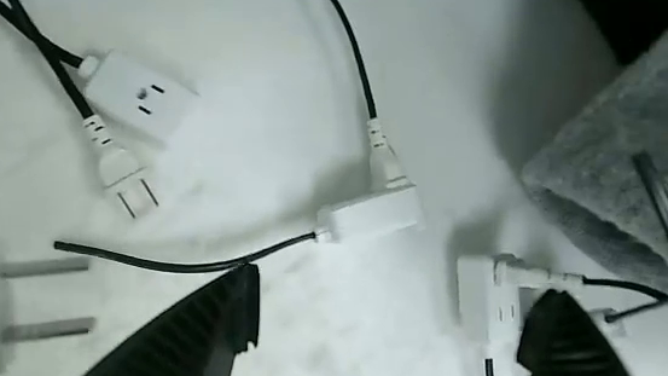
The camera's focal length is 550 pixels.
Operator: Next: overall length of the plug seen at (134, 94). I need it in inches.
Robot: Roughly 2.0 inches
Operator: How wide is the plug seen at (134, 94), for grasping purposes? I need it in inches.
Robot: Roughly 1.1 inches
Operator: Need depth of the plug seen at (134, 94) from the camera. I need it in inches.
Robot: Roughly 10.1 inches
